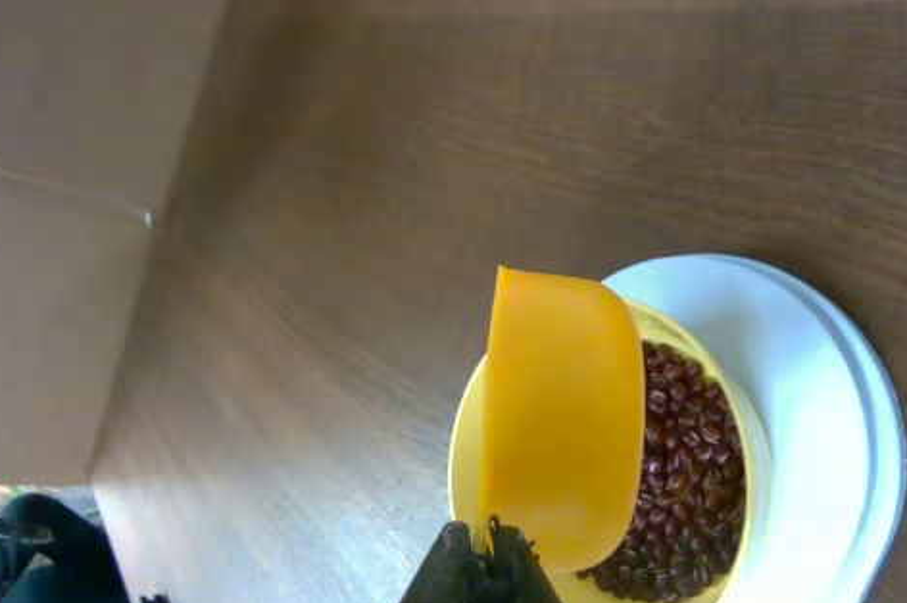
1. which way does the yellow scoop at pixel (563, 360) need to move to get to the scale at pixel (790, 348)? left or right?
Right.
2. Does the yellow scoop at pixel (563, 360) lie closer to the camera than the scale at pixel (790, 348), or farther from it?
Closer.
